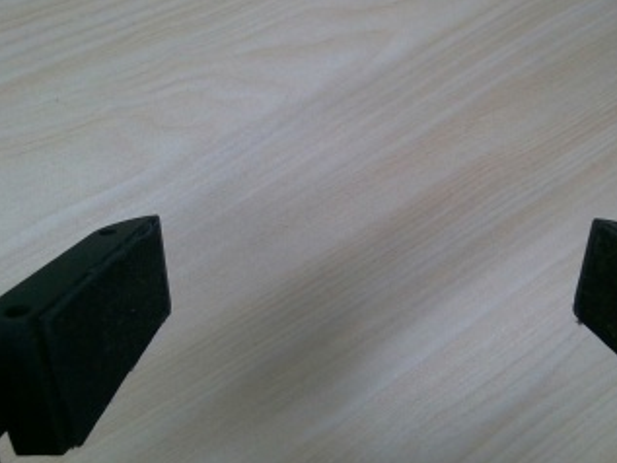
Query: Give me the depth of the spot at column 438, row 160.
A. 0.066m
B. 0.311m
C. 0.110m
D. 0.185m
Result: D
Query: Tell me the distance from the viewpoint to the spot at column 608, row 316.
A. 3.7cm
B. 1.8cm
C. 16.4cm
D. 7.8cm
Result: D
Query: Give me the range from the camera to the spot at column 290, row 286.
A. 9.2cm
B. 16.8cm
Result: B
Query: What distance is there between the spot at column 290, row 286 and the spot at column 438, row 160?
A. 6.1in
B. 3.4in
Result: B
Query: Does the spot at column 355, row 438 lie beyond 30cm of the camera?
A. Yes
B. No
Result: B
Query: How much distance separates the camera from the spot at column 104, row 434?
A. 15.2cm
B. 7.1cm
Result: A
